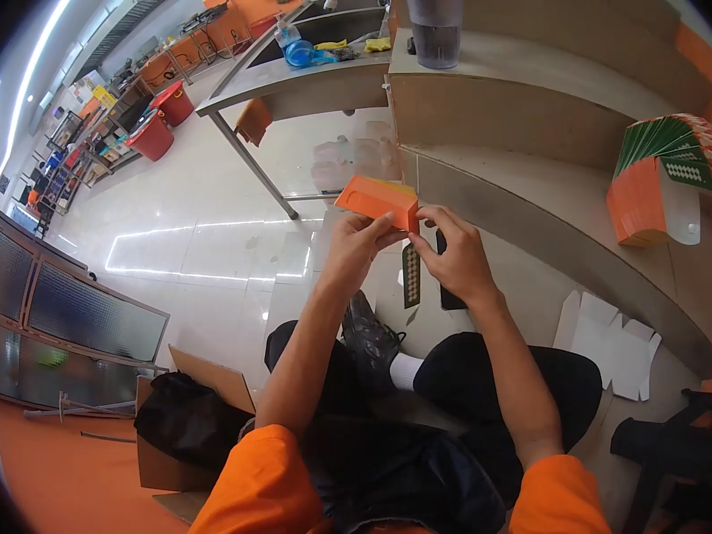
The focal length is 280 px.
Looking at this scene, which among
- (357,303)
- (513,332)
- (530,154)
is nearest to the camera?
(513,332)

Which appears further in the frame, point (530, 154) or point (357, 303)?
point (357, 303)

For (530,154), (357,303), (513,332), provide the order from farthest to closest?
(357,303) > (530,154) > (513,332)

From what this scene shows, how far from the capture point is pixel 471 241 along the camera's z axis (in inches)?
11.34

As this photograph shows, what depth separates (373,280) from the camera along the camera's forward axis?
69.0 centimetres

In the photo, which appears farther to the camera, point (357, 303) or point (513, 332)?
point (357, 303)

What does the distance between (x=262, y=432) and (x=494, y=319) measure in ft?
1.033

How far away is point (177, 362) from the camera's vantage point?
61.1 centimetres

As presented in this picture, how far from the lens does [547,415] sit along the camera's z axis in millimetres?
233

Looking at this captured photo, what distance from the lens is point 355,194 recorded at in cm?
34.5

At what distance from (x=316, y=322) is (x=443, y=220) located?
188 millimetres

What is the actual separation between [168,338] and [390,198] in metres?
1.551

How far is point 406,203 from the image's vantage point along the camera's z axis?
1.127 feet

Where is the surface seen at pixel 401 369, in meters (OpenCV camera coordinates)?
(0.088, 0.201, 0.511)

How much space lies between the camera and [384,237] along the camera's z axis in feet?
1.180

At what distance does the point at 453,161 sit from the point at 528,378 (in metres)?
0.359

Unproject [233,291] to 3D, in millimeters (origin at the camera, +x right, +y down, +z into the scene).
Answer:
(-664, 127, 1382)

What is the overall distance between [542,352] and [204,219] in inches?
76.08

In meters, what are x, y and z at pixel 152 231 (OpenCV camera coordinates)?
(-1.653, -0.299, 1.768)

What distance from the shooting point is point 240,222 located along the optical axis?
1532mm

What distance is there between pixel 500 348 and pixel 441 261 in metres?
0.127

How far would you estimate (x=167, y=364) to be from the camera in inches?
50.28
